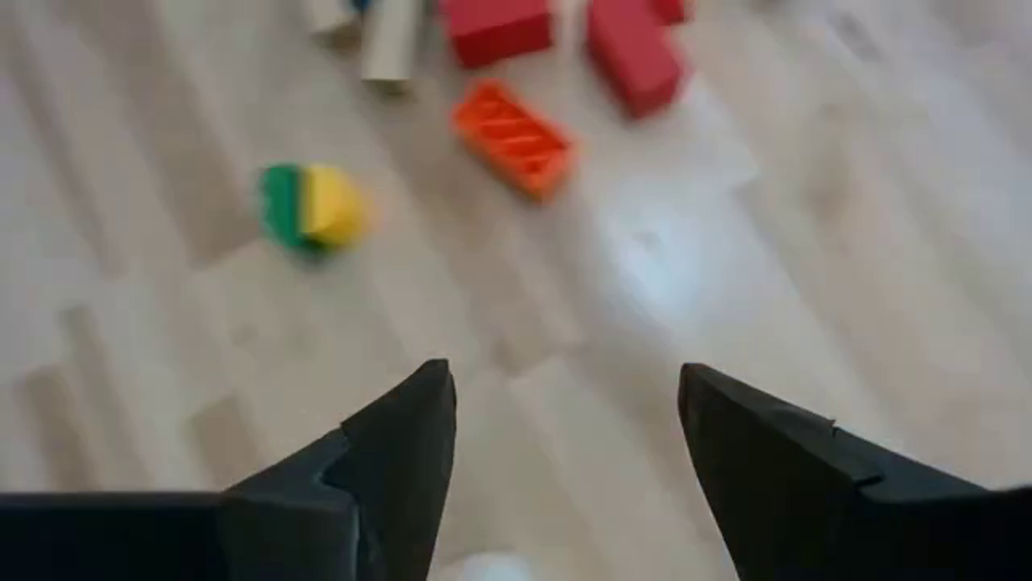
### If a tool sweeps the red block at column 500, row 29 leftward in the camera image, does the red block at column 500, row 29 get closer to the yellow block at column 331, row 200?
yes

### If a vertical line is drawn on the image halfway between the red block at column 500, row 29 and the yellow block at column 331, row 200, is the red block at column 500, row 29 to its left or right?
right

